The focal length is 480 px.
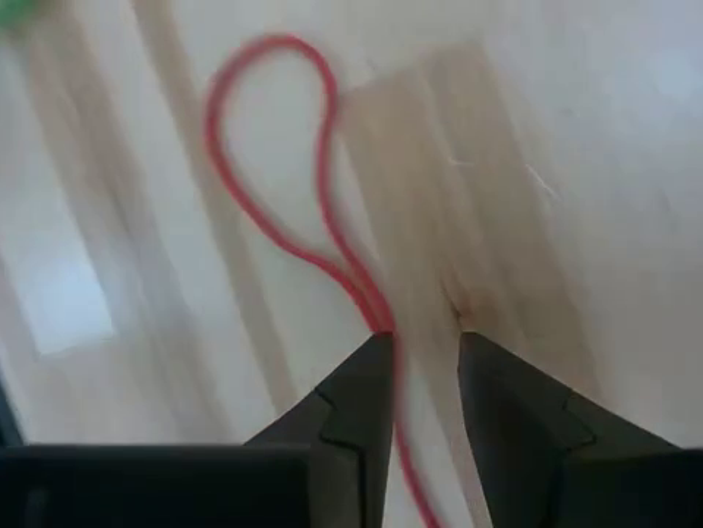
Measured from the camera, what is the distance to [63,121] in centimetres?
14.2

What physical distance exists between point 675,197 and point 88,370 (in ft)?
0.559

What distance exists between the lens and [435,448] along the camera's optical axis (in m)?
0.127

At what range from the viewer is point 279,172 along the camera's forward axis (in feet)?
0.413

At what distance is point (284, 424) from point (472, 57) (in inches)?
3.48

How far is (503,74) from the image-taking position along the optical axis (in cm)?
10.6

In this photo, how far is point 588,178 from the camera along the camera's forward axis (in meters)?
0.104

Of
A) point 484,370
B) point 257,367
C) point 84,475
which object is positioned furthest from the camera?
point 257,367

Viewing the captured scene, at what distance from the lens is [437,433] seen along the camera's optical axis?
12.6 centimetres

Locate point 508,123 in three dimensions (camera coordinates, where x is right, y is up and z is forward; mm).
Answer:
(36, 32, 107)

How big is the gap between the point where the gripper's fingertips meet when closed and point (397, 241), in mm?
28

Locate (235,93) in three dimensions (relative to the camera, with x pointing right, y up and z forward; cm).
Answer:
(-3.0, 4.4, 12.5)

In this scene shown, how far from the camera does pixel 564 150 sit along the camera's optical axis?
0.104 m

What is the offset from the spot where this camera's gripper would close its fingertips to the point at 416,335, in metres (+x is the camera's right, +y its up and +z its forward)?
(-0.001, 0.001, 0.014)

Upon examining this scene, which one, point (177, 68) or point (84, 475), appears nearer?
point (84, 475)

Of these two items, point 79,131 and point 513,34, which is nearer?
point 513,34

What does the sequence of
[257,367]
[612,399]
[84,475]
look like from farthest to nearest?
[257,367]
[612,399]
[84,475]

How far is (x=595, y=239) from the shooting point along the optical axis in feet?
0.346

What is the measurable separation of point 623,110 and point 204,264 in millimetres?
112

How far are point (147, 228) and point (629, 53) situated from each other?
12.9 cm

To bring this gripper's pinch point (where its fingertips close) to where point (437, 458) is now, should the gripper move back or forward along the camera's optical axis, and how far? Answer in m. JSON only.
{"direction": "forward", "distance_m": 0.019}

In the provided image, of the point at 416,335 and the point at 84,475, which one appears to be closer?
the point at 84,475

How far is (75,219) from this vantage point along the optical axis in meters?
0.147

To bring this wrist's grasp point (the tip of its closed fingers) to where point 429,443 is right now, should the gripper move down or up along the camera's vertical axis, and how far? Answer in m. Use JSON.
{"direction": "down", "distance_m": 0.029}

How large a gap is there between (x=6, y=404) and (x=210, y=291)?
0.300 ft

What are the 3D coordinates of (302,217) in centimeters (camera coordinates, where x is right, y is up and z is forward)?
(-1.3, 1.2, 12.6)
